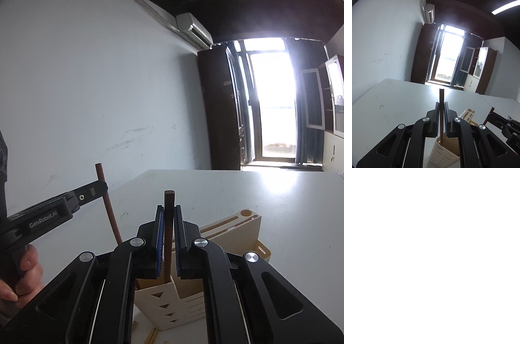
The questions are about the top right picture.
Is distance camera to the holder at column 440, row 153 smaller than 10 cm? Write 1 for yes and 0 for no.
0
which one is more distant the spot at pixel column 436, row 56 or the spot at pixel column 379, row 92
spot at pixel column 436, row 56
Find the distance between the stick at column 441, row 98 and the camera. [centimetres]
11.3
how far away is the spot at pixel column 455, row 133 from the camera in this shot
[centimetres]
6.7
Depth of the spot at pixel column 454, row 60 from the viewer, in centimetres?
309.4
Which sits further from the lens, the spot at pixel column 416, row 67 or the spot at pixel column 487, row 97?
spot at pixel column 416, row 67
Find the distance between the spot at pixel column 447, row 48 and the camera. [centimetres]
295.4
